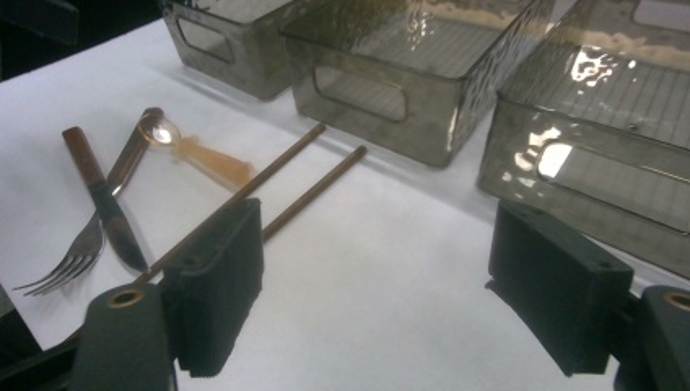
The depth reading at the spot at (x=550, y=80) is 12.7 inches.
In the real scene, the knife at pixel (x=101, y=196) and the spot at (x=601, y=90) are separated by 17.1 inches, point to point.
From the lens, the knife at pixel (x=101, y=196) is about 10.5 inches away.
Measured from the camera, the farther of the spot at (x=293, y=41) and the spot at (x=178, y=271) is the spot at (x=293, y=41).
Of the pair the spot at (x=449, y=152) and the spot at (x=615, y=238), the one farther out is the spot at (x=449, y=152).
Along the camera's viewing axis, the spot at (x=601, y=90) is 12.6 inches out.
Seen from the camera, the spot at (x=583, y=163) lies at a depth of 7.5 inches.
